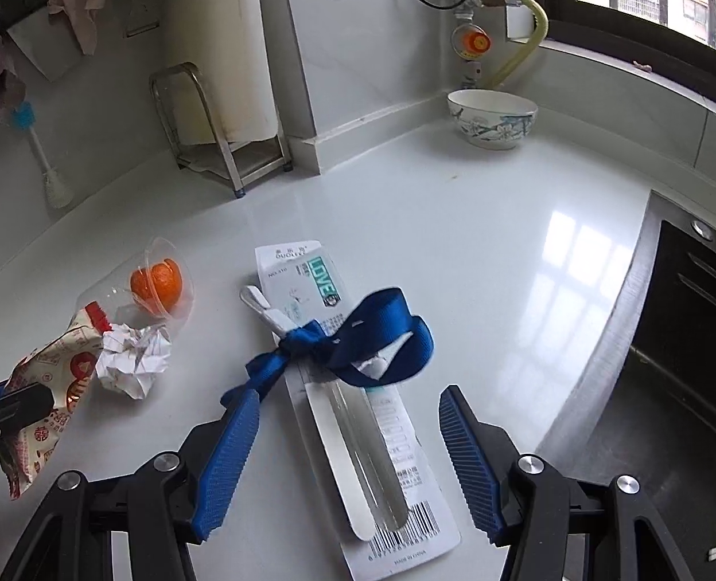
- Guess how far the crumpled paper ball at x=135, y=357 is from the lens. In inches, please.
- 7.5 inches
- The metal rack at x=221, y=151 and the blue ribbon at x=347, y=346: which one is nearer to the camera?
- the blue ribbon
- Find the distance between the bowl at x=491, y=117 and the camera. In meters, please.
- 0.350 meters
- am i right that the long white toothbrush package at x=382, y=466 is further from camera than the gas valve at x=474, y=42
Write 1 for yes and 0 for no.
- 0
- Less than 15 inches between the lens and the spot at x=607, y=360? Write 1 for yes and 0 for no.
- 1
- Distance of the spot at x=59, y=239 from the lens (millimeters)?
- 389 millimeters
